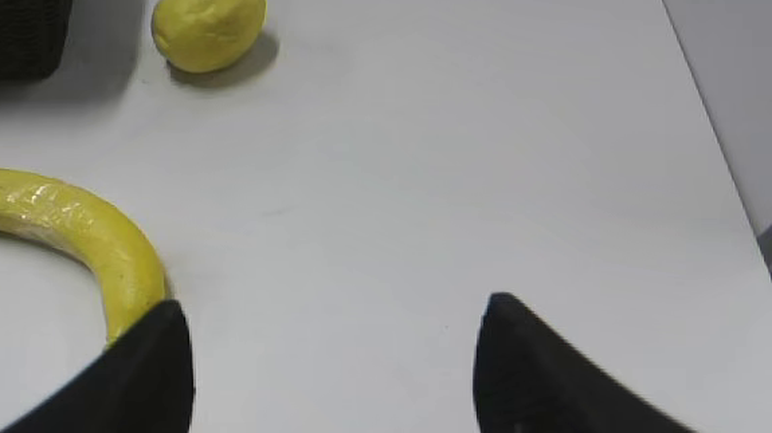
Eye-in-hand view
Q: Sideways distance, fingertips to the banana?
A: Around 157 mm left.
Q: is it lined up with the lemon within 43 mm or not
True or false?
A: False
Q: After a 300 mm push forward along its pointing axis, is the end effector still shy of the banana? True or false?
A: False
Q: Distance from the jaw tips to the lemon along the approach axis?
A: The lemon is 386 mm ahead.
